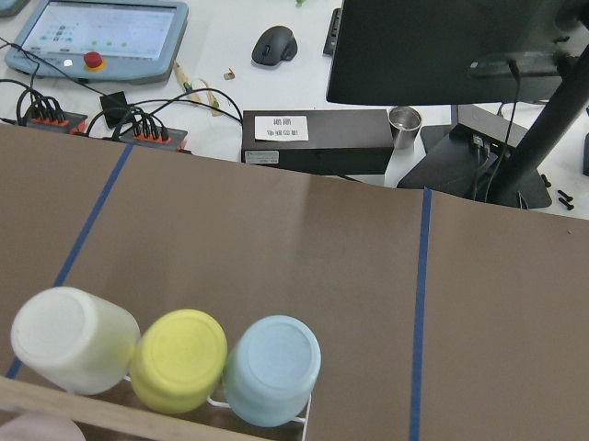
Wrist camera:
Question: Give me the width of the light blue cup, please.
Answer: Somewhere near 0.059 m.

